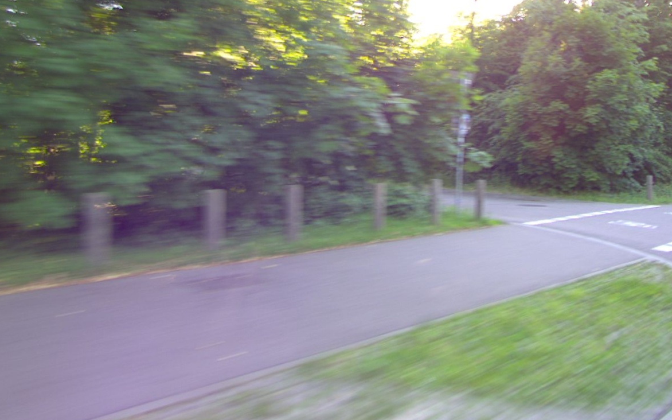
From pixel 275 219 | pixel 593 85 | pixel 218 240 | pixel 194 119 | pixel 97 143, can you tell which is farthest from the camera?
pixel 593 85

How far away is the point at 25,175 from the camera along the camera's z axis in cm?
681

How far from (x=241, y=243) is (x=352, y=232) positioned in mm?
1999

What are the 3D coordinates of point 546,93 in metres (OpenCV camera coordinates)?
(7.79, -4.16, 21.41)

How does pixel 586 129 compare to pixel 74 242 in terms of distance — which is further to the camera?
pixel 586 129

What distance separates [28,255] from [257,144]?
3741 millimetres

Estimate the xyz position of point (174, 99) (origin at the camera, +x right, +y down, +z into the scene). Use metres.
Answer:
(-2.41, -1.58, 8.26)

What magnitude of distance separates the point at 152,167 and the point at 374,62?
7.08 meters

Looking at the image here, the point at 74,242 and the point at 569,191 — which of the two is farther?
the point at 569,191

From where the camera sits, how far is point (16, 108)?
5.66 m

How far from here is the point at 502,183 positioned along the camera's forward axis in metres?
22.3

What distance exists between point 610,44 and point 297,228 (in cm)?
1449

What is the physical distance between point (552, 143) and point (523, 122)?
4.43ft

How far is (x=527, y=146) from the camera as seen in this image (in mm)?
20582

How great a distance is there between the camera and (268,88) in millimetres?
8859

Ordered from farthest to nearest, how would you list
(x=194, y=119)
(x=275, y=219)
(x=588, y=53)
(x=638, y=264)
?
1. (x=588, y=53)
2. (x=275, y=219)
3. (x=194, y=119)
4. (x=638, y=264)

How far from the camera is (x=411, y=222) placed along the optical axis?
10593mm

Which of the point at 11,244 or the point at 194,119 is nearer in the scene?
the point at 11,244

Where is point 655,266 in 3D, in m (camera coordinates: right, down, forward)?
(4.30, 0.72, 8.10)

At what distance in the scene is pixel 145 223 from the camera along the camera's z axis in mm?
8265

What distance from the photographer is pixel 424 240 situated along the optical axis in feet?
30.7

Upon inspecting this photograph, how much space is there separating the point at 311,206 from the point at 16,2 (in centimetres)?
615

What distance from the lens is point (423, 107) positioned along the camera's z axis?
1215 centimetres
